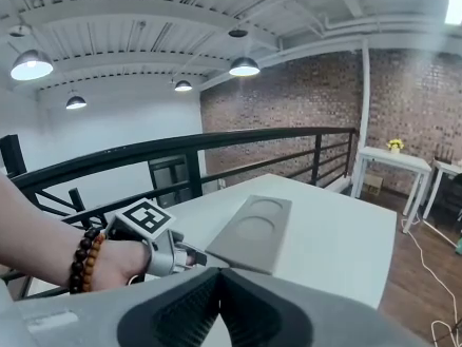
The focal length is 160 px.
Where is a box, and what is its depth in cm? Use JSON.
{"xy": [251, 228], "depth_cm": 31.1}
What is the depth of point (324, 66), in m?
2.16
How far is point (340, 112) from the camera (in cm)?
224.0
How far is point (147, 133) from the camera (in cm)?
464.0
